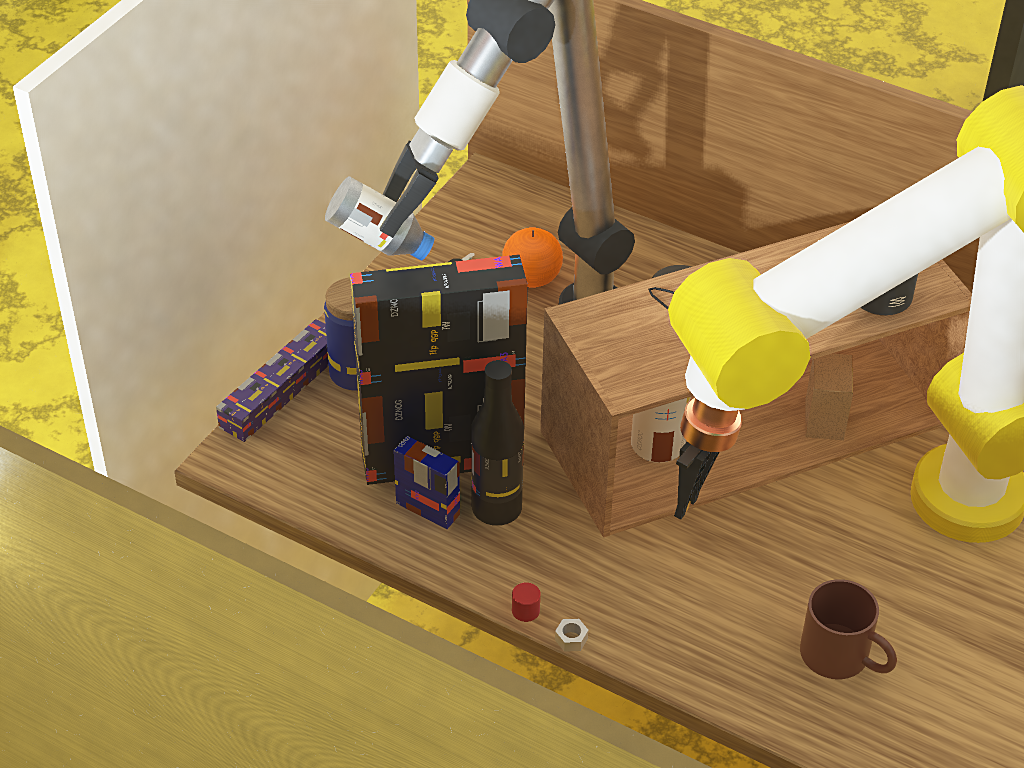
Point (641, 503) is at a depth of 2.31 m.
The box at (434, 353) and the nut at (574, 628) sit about 0.35 m from each other.
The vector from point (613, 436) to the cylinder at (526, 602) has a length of 0.21 m.
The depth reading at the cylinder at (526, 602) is 2.17 m.
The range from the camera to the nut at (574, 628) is 2.18 m.
